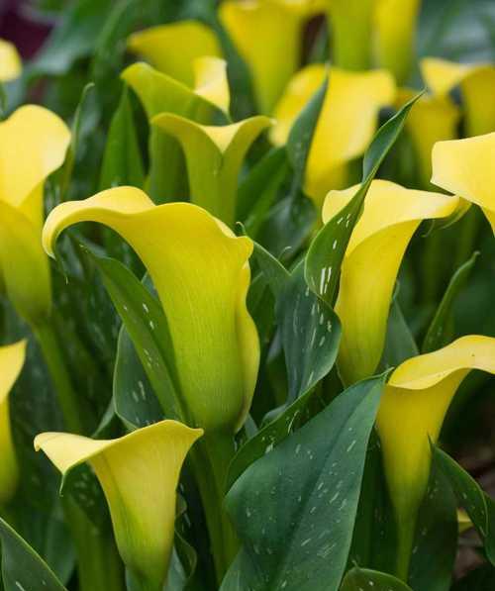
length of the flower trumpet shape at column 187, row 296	106 millimetres
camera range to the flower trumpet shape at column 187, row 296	706 millimetres
